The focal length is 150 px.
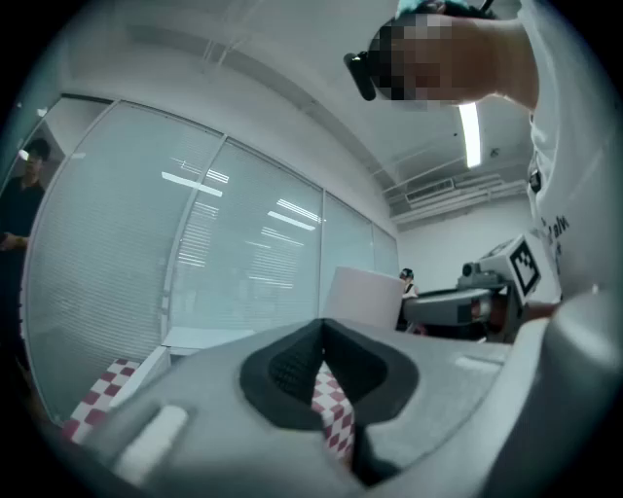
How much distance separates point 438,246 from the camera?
265.1 cm

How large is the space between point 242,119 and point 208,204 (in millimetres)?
1096

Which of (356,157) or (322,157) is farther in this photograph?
(356,157)

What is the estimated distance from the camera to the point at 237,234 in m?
1.089

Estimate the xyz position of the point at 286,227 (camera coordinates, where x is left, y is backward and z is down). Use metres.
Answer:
(0.252, -1.399, -0.201)

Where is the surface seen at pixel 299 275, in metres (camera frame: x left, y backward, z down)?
(0.130, -1.404, 0.272)

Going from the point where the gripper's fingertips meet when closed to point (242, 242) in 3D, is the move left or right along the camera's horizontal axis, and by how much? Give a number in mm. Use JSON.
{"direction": "left", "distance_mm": 566}

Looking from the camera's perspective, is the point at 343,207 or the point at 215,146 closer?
the point at 215,146

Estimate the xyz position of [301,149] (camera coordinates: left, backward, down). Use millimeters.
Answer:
(148, -1689, -1278)

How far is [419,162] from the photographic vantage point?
2258 mm

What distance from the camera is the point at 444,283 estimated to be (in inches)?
93.97

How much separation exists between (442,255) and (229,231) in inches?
147.69

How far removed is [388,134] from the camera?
1920mm

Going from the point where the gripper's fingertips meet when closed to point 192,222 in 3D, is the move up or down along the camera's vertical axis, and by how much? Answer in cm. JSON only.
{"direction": "up", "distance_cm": 23.8}

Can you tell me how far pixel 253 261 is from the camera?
3.749 ft

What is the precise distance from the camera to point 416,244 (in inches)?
119.34

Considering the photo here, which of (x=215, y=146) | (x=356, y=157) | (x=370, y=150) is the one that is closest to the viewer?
(x=215, y=146)

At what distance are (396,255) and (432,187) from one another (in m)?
1.723

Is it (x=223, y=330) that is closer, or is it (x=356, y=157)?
(x=223, y=330)

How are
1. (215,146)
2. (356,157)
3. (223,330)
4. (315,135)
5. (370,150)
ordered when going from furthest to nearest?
(356,157) > (370,150) > (315,135) > (215,146) > (223,330)

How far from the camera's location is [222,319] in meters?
0.905

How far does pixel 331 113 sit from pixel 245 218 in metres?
2.229

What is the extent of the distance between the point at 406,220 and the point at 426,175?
3.575 feet

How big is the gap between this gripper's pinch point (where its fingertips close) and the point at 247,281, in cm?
112.3

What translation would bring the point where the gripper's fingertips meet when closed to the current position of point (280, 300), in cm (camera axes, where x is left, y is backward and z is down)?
(28.8, -112.4, 40.7)

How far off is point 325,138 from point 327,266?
206.6cm

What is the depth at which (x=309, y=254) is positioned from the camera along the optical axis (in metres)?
1.525
